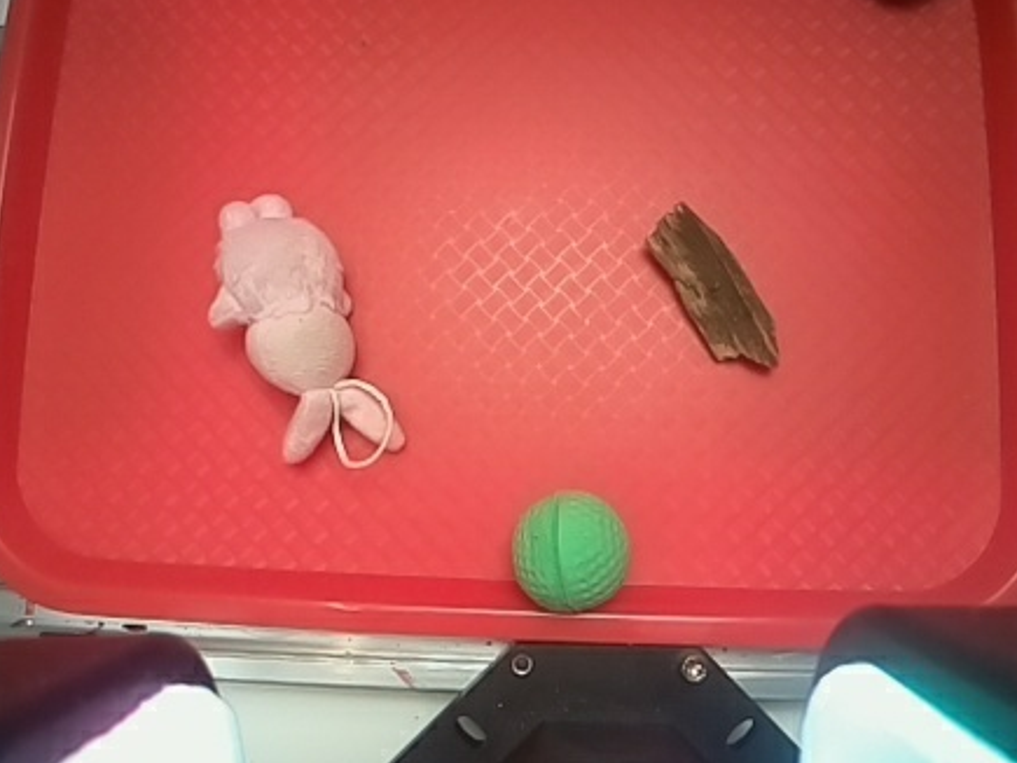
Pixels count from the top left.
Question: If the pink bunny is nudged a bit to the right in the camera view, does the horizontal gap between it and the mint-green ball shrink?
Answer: yes

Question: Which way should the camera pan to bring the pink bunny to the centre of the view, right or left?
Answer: left

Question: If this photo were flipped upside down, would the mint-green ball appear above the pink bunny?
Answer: yes

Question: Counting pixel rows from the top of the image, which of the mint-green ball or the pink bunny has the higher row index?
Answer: the mint-green ball

